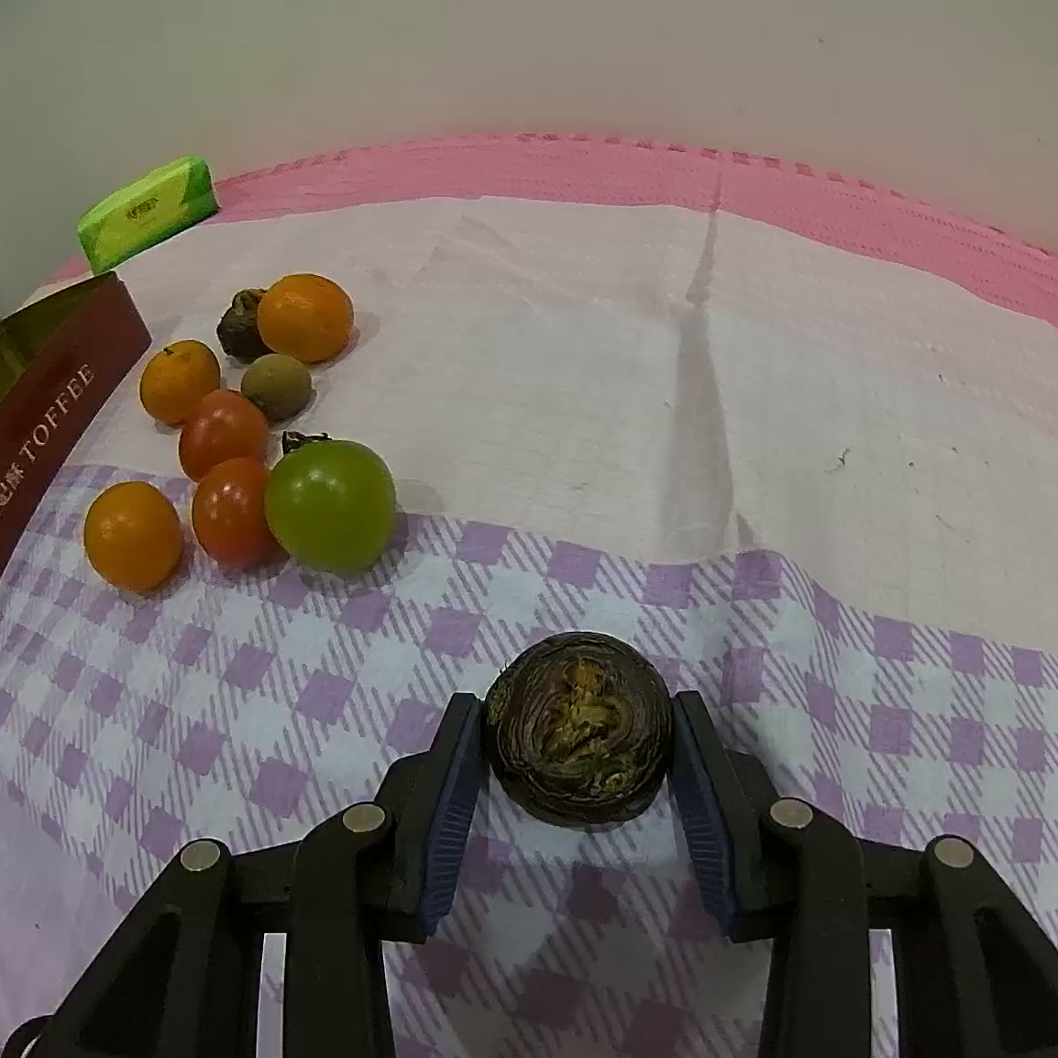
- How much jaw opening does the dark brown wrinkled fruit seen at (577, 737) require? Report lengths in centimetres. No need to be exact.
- approximately 4 centimetres
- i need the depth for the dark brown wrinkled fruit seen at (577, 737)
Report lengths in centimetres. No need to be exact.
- approximately 10 centimetres
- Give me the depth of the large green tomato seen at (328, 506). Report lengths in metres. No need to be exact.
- approximately 0.13 metres
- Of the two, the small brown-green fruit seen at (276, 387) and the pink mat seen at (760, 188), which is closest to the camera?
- the small brown-green fruit
